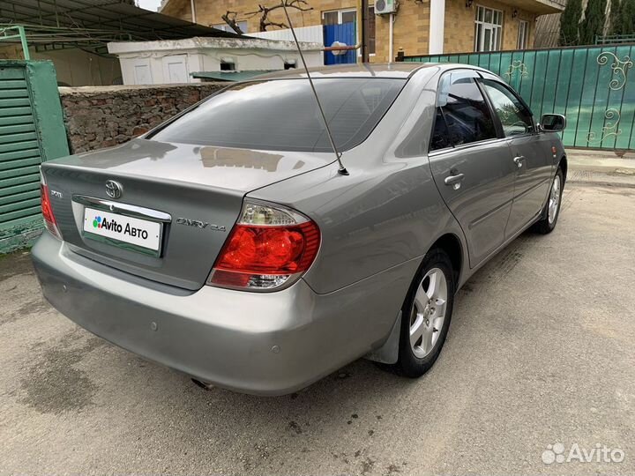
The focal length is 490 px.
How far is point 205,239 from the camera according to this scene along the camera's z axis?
1.79 m

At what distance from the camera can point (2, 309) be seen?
341 centimetres

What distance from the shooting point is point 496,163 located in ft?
10.3

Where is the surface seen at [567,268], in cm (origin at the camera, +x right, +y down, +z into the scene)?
(201, 24, 397)

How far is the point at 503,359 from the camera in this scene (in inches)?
107

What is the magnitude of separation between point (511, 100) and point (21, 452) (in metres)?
3.82

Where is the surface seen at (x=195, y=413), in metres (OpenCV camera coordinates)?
(-0.58, 0.83, 2.33)

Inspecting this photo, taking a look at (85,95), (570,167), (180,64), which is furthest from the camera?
(180,64)

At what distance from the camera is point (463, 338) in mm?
2955

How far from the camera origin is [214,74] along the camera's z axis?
7.64 metres

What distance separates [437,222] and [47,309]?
106 inches

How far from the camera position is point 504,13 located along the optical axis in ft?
50.9

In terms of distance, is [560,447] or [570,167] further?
[570,167]

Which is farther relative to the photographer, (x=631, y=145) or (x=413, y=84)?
(x=631, y=145)

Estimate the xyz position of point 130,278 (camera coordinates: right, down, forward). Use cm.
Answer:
(-77, 16, 203)

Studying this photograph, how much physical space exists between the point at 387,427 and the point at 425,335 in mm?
538

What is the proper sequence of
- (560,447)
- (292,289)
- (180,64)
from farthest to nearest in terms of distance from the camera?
1. (180,64)
2. (560,447)
3. (292,289)

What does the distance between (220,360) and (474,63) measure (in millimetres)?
8720

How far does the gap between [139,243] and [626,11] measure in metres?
22.0

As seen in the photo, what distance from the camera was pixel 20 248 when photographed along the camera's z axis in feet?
14.8

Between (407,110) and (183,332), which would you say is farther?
(407,110)

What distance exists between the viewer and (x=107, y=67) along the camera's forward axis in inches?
481

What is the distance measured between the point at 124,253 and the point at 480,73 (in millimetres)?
2654
